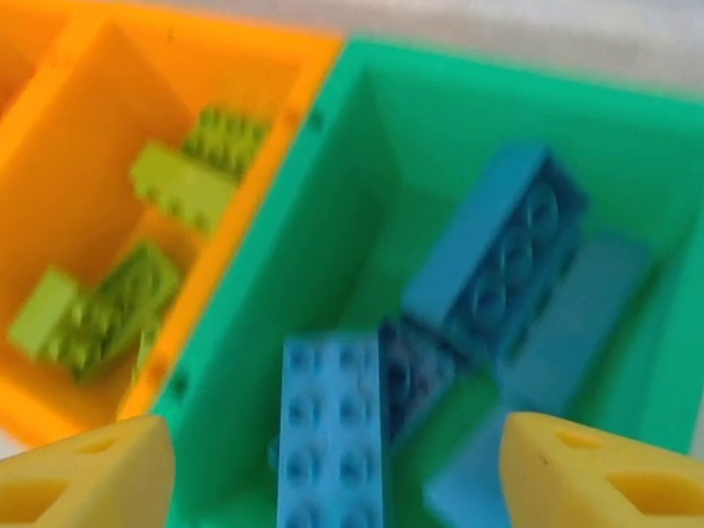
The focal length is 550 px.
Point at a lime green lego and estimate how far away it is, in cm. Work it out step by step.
Location: (190, 192)
Opposite edges: (166, 212), (193, 160)
Size in pixels = sqrt((193 - 166)^2 + (212 - 160)^2) = 59 px
Real size ≈ 2.6 cm
Distance = focal length * real size / size in pixels = 550 * 2.6 / 59 = 24.2 cm
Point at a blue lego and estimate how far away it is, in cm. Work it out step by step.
Location: (502, 254)
Opposite edges: (444, 341), (560, 165)
Size in pixels = sqrt((560 - 444)^2 + (341 - 165)^2) = 211 px
Real size ≈ 6.5 cm
Distance = focal length * real size / size in pixels = 550 * 6.5 / 211 = 16.9 cm
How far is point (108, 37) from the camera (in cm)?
22.9
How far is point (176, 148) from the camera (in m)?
0.28
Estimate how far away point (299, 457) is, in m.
0.16
